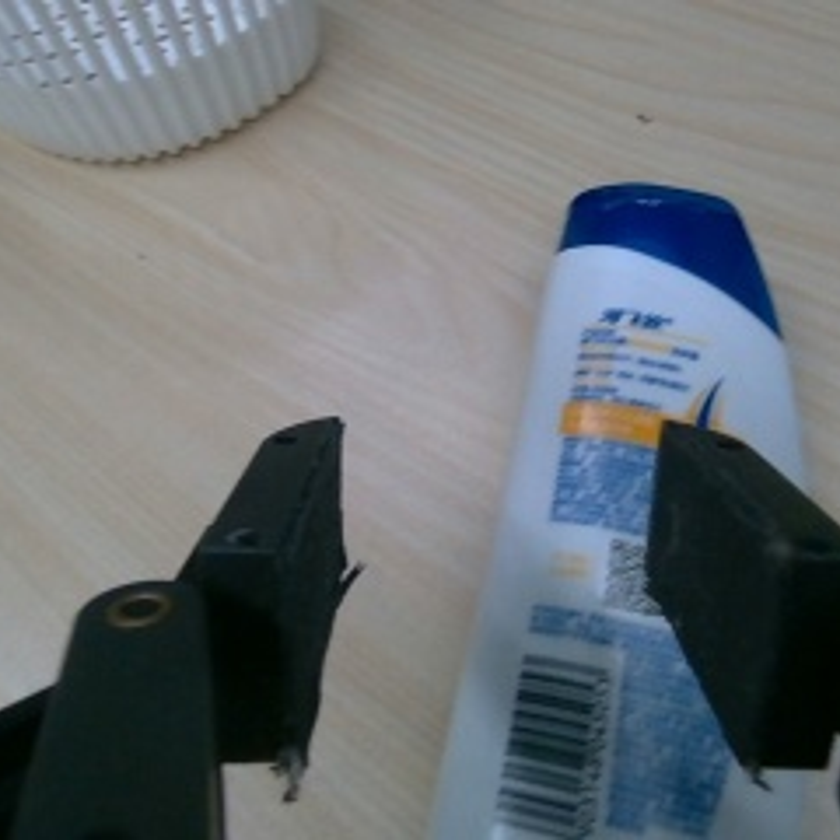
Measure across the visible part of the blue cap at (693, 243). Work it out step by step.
True span ≈ 4.4 cm
Opposite edges: (578, 199), (761, 269)
Apparent span = √((761 − 578)² + (269 − 199)²) = 196 px
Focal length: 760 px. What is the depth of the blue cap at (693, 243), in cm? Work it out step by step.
Depth = focal length × true span / apparent span = 760 × 4.4 / 196 = 17.1 cm
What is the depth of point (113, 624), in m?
0.065
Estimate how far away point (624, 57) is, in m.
0.252
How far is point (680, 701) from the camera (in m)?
0.120
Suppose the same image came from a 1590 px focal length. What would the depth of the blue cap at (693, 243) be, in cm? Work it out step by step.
Depth = focal length × true span / apparent span = 1590 × 4.4 / 196 = 35.7 cm
